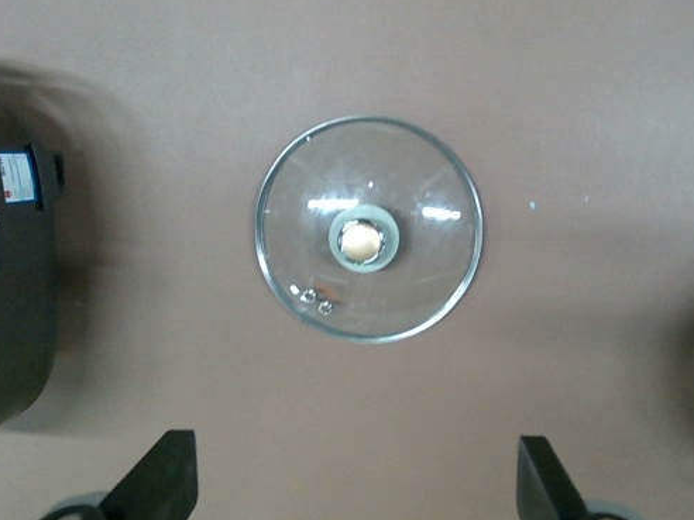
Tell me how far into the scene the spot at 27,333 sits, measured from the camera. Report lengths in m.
0.553 metres

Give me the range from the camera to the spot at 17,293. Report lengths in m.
0.529 metres

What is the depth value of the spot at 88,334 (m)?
0.644 metres

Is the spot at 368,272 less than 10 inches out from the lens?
no

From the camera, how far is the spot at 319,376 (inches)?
24.3 inches

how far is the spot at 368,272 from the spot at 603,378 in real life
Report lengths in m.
0.281 metres

